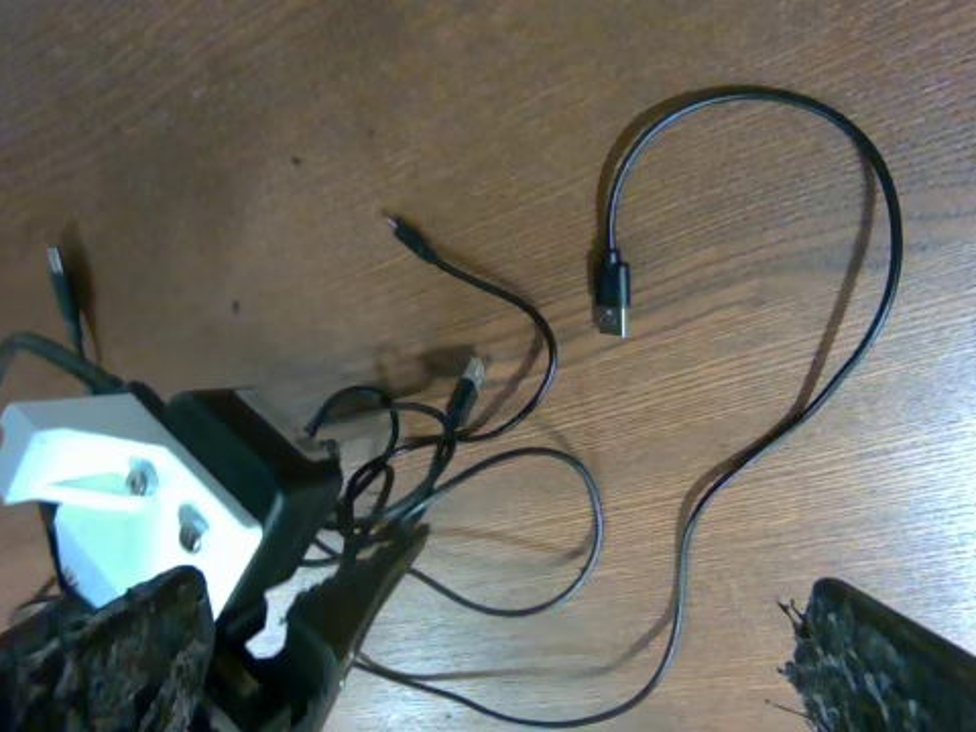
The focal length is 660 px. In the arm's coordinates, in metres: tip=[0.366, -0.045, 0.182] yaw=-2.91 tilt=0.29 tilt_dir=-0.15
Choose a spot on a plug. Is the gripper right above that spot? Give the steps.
Plug: at (611, 308)
Spot straight below the gripper: (641, 310)
Offset right in the image ≈ -0.012 m
Offset up in the image ≈ 0.001 m
Image right, in the arm's axes = (cos(yaw), sin(yaw)) = (cos(-2.91), sin(-2.91)) = (-0.973, -0.230)
Image up, in the arm's axes = (-sin(yaw), cos(yaw)) = (0.230, -0.973)
Move = offset right · image right + offset up · image up = -0.012 · (-0.973, -0.230) + 0.001 · (0.230, -0.973) = (0.012, 0.002) m
Target = tip + move = (0.366, -0.045) + (0.012, 0.002) = (0.378, -0.043) m
Distance to move = √(0.012² + 0.002²) = 0.012 m
Lined up (within 0.02 m)? 0.012 < 0.02, so yes
